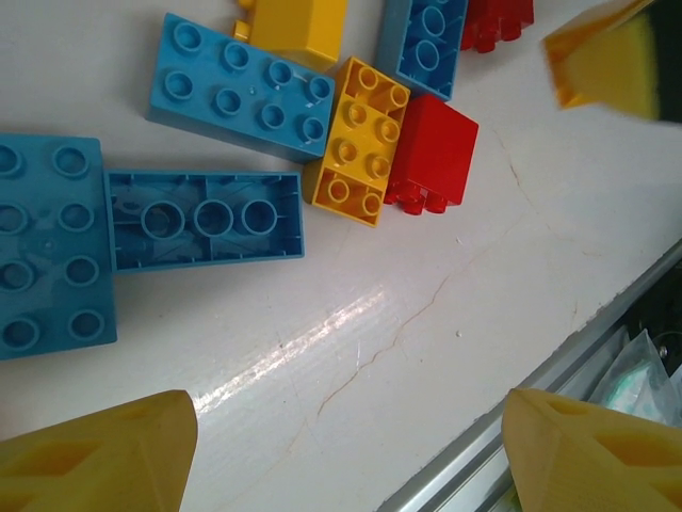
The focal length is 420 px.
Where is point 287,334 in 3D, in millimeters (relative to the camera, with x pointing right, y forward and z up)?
(-23, 179, -34)

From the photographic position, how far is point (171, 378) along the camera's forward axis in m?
0.156

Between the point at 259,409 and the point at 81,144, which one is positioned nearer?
the point at 81,144

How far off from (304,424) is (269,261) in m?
0.073

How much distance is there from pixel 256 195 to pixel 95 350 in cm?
7.7

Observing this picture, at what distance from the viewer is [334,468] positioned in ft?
0.630

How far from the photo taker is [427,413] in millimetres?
219

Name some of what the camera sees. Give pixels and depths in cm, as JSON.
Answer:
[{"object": "upturned blue brick", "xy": [203, 219], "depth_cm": 14.2}, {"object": "studded blue brick", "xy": [240, 91], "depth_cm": 14.6}]

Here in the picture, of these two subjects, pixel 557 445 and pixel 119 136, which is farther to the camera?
pixel 119 136

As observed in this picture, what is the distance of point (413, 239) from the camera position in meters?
0.210

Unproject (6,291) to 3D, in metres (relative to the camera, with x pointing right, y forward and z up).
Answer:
(-0.092, 0.114, -0.010)

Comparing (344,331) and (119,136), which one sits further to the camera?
(344,331)

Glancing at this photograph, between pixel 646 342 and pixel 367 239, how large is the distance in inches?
9.15

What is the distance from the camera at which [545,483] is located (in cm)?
7.6

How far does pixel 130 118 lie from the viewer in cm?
14.7

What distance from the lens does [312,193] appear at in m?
0.163

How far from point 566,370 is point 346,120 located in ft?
0.738

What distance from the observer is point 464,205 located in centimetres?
22.6
